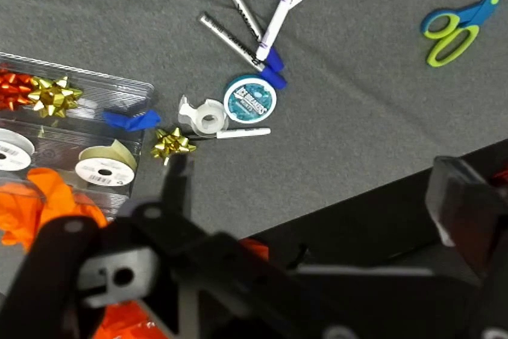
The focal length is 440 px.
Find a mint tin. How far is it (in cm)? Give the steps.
Position in the image: (250, 99)
Edge pixels: (226, 91), (274, 107)
Size in the image = sqrt((274 - 226)^2 + (107 - 91)^2) = 51 px
Physical size: about 7.8 cm
Depth = focal length * physical size / size in the image = 440 * 7.8 / 51 = 67.3 cm
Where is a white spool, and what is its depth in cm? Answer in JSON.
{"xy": [106, 171], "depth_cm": 62.7}
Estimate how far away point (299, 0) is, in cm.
57.8
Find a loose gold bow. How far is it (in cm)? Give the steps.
Position in the image: (173, 143)
Edge pixels: (151, 152), (184, 135)
Size in the image = sqrt((184 - 151)^2 + (152 - 135)^2) = 37 px
Physical size: about 6.0 cm
Depth = focal length * physical size / size in the image = 440 * 6.0 / 37 = 71.4 cm
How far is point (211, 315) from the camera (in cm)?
10.0
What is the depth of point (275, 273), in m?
0.09
